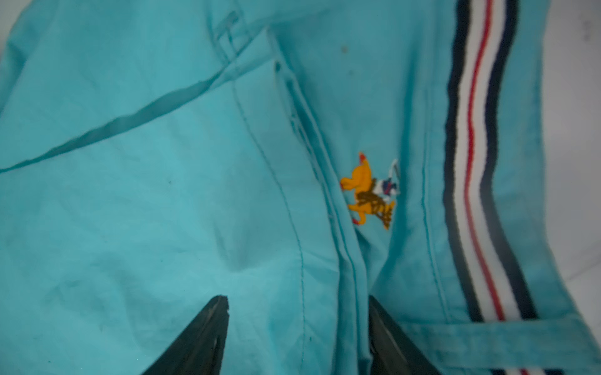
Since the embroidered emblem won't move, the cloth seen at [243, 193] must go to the right in the image to meet it.
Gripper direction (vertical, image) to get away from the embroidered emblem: down.
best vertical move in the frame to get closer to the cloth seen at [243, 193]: up
